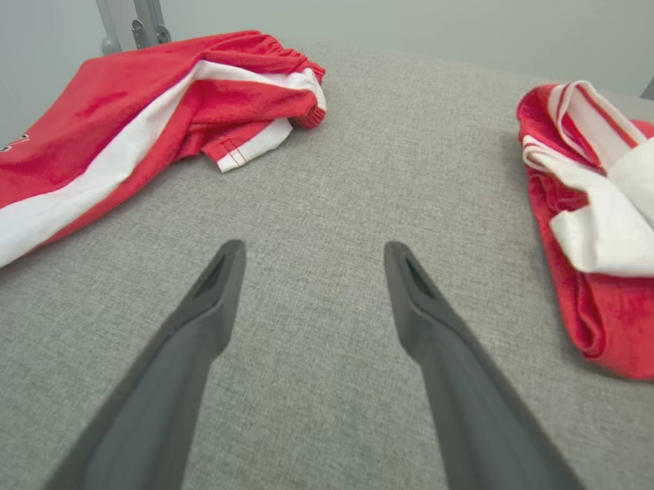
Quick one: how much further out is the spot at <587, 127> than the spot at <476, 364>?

0.127 meters

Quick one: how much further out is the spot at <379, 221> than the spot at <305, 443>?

0.063 meters

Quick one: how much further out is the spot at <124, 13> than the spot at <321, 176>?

0.487 meters

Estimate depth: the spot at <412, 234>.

0.189 meters

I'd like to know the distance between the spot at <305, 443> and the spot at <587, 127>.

0.214 meters

